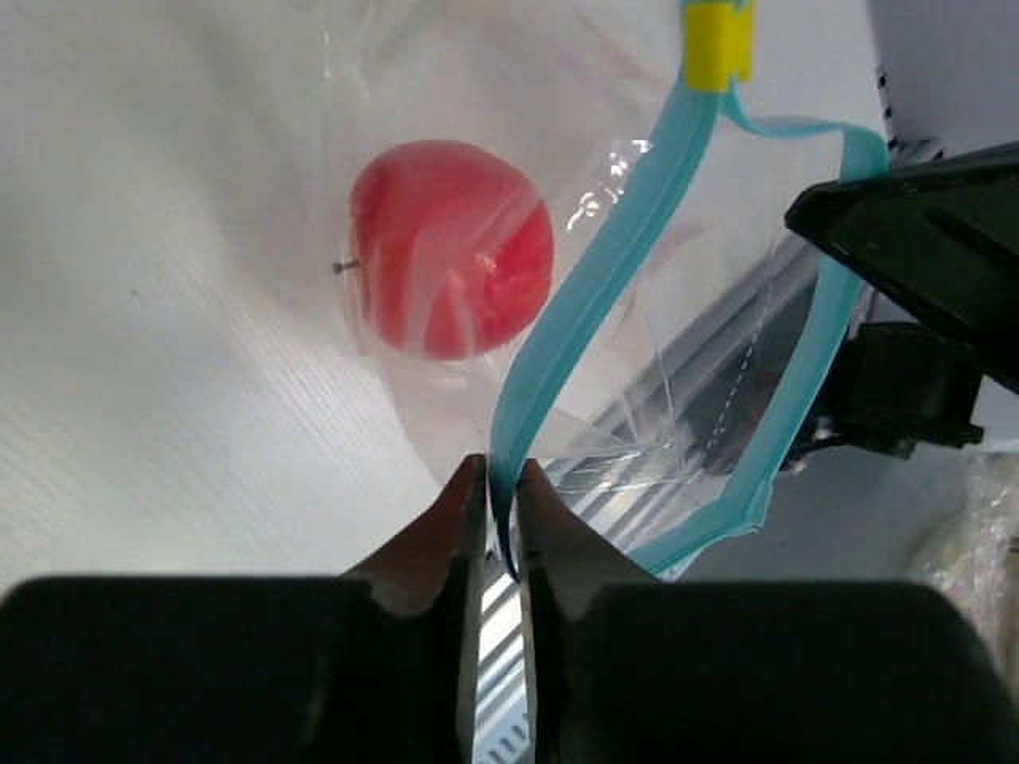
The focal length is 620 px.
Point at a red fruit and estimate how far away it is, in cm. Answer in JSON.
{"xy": [451, 247], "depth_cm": 21.3}
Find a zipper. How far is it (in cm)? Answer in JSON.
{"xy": [589, 303], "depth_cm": 12.7}
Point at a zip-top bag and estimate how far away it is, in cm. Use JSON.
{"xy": [398, 96], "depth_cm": 31.6}
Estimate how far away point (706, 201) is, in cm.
44.6
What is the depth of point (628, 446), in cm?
44.6
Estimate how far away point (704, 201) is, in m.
0.445
